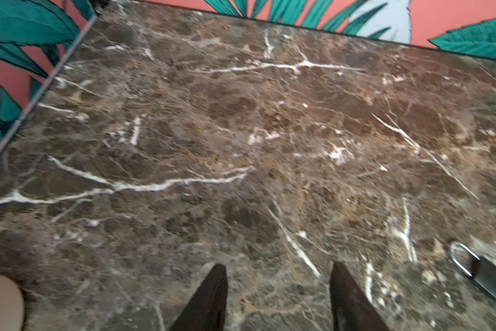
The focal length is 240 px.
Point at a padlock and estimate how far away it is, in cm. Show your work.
Pixel: (488, 277)
Edge pixels: (471, 280), (489, 260)
Apparent size = √((489 − 471)² + (280 − 260)²) = 27 px
Real size ≈ 3.1 cm
Distance from the camera = focal length × real size / apparent size = 240 × 3.1 / 27 = 27.6 cm
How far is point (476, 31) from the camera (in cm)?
47.7
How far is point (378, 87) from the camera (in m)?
0.403
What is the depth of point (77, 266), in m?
0.233
